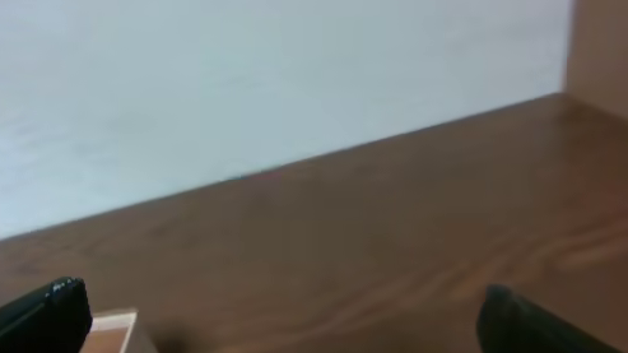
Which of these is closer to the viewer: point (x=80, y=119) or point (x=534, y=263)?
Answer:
point (x=534, y=263)
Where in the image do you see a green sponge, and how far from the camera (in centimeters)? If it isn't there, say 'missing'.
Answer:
missing
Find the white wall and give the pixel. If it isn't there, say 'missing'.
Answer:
(x=231, y=63)
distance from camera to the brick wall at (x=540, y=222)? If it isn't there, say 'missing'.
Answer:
missing
